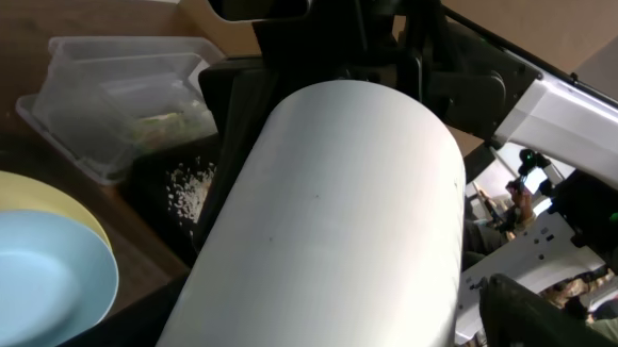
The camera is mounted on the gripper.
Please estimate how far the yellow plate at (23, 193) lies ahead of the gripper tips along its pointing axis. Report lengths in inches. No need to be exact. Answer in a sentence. The forward distance from the fingertips along the gripper's pointing direction to the yellow plate at (23, 193) is 8 inches.
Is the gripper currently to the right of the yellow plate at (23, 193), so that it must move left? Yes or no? Yes
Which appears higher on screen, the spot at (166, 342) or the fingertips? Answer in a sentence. The fingertips are higher in the shot.
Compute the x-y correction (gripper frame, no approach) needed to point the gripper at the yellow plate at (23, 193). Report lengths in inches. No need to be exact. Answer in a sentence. Aligning the claw with the yellow plate at (23, 193) in gripper coordinates takes 12 inches left and 4 inches down.
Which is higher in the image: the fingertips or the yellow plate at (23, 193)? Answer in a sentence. The yellow plate at (23, 193) is higher in the image.
